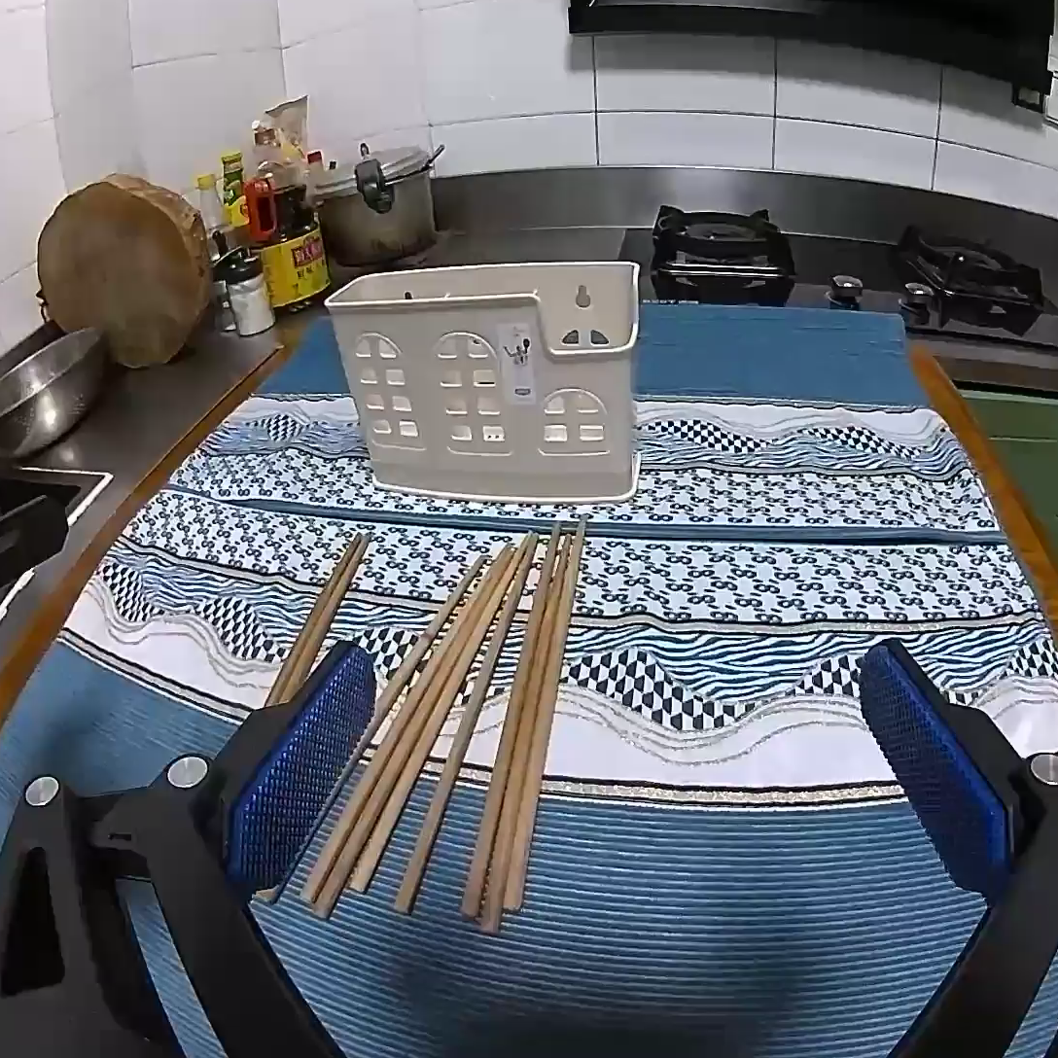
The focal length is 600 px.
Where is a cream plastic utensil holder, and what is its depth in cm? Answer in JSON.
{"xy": [486, 375], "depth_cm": 34.5}
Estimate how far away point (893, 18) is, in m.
0.72
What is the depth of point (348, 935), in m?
0.18
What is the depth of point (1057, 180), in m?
0.87
